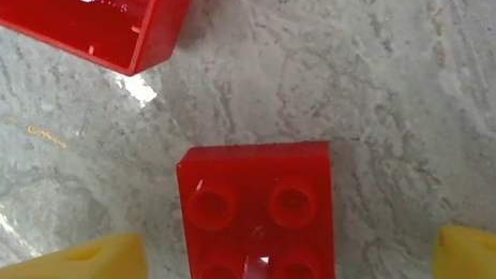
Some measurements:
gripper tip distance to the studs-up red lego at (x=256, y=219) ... 0.5 in
